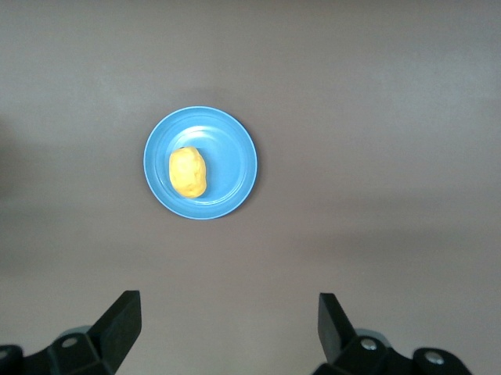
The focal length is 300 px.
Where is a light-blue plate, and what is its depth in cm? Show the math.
Position in the image: (204, 128)
Opposite edges: (143, 162), (257, 162)
Span in pixels = 257 − 143 = 114 px
Physical span ≈ 20.0 cm
Distance = focal length × physical span / span in pixels = 300 × 20.0 / 114 = 52.6 cm
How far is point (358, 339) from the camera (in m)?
0.108
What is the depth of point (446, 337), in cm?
59.4
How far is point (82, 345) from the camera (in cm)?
10.5
